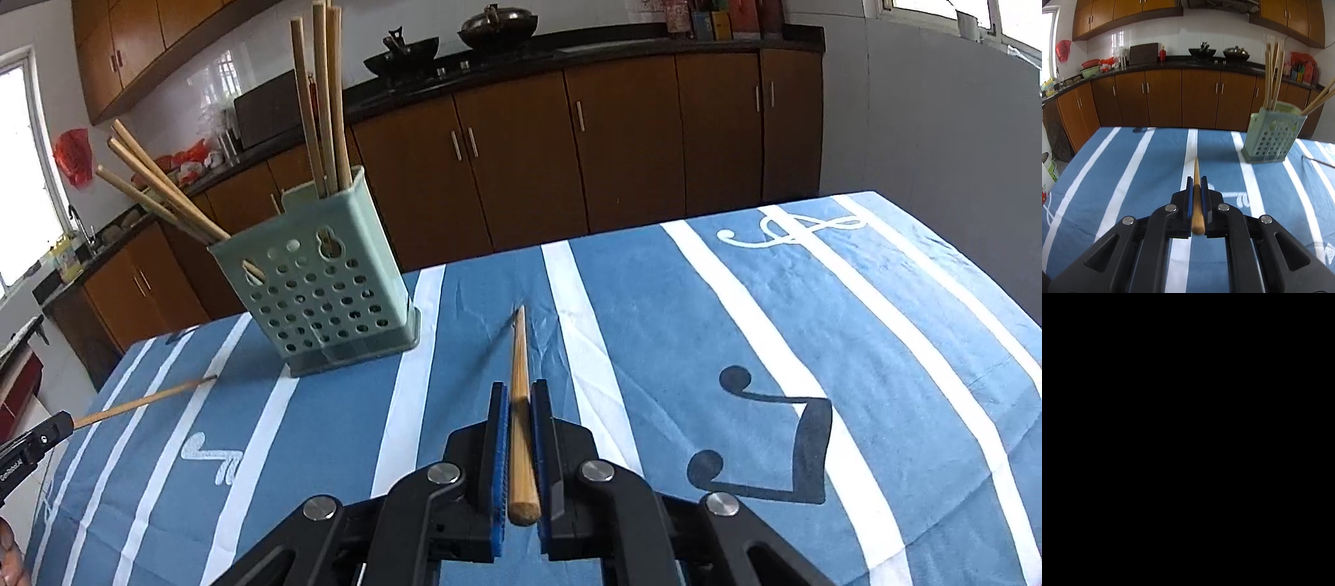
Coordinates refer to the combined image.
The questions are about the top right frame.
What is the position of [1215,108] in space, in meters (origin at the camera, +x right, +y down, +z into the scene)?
(0.284, -0.404, 1.407)

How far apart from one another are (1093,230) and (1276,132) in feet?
1.335

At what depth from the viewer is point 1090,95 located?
1.322m

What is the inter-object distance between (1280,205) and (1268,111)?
18.6 cm

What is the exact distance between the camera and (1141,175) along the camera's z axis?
0.913ft

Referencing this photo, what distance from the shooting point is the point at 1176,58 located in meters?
1.555

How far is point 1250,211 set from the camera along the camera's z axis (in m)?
0.211

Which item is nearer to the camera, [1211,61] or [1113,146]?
[1113,146]

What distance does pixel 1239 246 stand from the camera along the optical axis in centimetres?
4.2

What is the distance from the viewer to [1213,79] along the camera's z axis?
1.217 meters

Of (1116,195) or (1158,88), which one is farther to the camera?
(1158,88)

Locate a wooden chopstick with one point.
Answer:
(1196, 171)

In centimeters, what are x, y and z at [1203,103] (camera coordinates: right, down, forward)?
(15.5, -44.6, 138.7)

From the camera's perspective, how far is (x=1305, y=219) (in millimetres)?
173

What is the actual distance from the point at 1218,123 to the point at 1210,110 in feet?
0.581

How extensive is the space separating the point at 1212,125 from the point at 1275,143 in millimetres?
1287

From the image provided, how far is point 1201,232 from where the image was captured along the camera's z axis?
60 millimetres

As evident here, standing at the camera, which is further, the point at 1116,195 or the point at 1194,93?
the point at 1194,93

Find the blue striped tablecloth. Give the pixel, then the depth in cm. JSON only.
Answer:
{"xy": [1129, 171], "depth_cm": 28.8}

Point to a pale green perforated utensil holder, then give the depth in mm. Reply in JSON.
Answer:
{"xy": [1273, 137], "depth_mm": 263}
